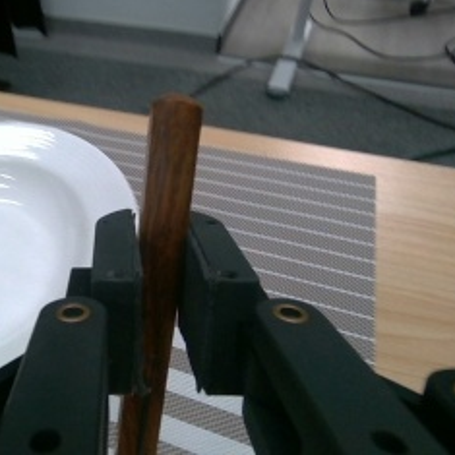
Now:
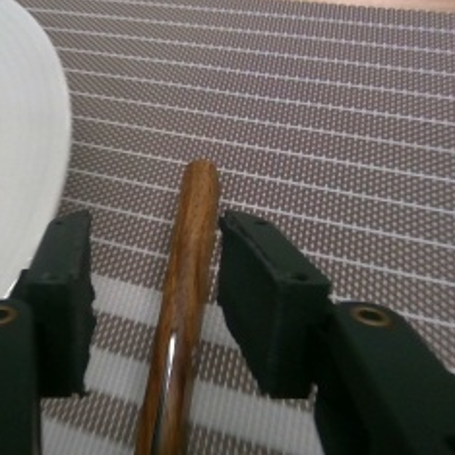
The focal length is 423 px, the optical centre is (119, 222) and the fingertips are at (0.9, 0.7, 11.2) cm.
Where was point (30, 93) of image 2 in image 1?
[113, 207]
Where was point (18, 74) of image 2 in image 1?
[106, 196]
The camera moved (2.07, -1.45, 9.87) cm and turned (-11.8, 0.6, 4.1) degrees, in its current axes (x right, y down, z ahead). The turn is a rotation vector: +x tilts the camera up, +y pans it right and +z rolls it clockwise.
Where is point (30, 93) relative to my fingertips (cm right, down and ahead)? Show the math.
In image 1: (113, 207)
Lens distortion: small
Corrected for the turn = (113, 207) rotated by (11.8, -0.6, -4.1) degrees = (104, 119)
Disparity in x = 104 - 30 = 74 px
Pixels from centre = 104 - 119 = -15 px
Depth = (focal length × move right - pixels from centre × move ahead) / disparity = (423 × 2.07 - (-15) × 9.87) / 74 = (875.61 - (-148.05)) / 74 = 1023.66 / 74 = 13.8 cm
Right of the camera = (x - centre x) × depth / focal length = (30 - 119) × 13.8 / 423 = -2.9 cm
Down from the camera = (y - centre y) × depth / focal length = (93 - 222) × 13.8 / 423 = -4.2 cm
From the fingertips = (right, down, depth) - fingertips = (-2.9, -4.2, 13.8) - (0.9, 0.7, 11.2) = (-3.8, -4.9, 2.6) cm
If I closed now, would that point be between the fingertips? no
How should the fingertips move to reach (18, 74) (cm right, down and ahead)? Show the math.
In image 1: (106, 196)
Lens distortion: small
Corrected for the turn = (106, 196) rotated by (11.8, -0.6, -4.1) degrees = (96, 107)
Disparity in x = 96 - 18 = 78 px
Pixels from centre = 96 - 119 = -23 px
Depth = (focal length × move right - pixels from centre × move ahead) / disparity = (423 × 2.07 - (-23) × 9.87) / 78 = (875.61 - (-227.01)) / 78 = 1102.62 / 78 = 14.1 cm
Right of the camera = (x - centre x) × depth / focal length = (18 - 119) × 14.1 / 423 = -3.4 cm
Down from the camera = (y - centre y) × depth / focal length = (74 - 222) × 14.1 / 423 = -4.9 cm
From the fingertips = (right, down, depth) - fingertips = (-3.4, -4.9, 14.1) - (0.9, 0.7, 11.2) = (-4.3, -5.6, 2.9) cm
If I closed now, would that point be between the fingertips? no
